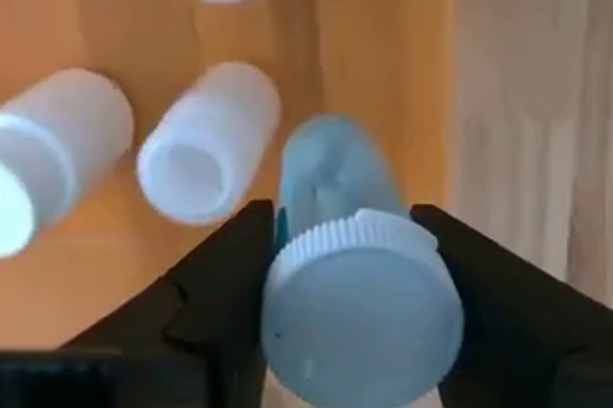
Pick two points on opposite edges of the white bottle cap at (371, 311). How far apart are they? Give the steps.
Physical span ≈ 2.6 cm
Endpoints: (265, 350), (452, 282)
Apparent span = √((452 − 265)² + (350 − 282)²) = 199 px
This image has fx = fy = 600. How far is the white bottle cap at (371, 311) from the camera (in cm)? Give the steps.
Depth = focal length × physical span ÷ apparent span = 600 × 2.6 ÷ 199 = 7.8 cm
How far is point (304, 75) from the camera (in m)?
0.225
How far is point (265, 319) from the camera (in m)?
0.078
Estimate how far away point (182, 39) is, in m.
0.227
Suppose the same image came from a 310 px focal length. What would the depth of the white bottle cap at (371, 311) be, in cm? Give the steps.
Depth = focal length × physical span ÷ apparent span = 310 × 2.6 ÷ 199 = 4.1 cm
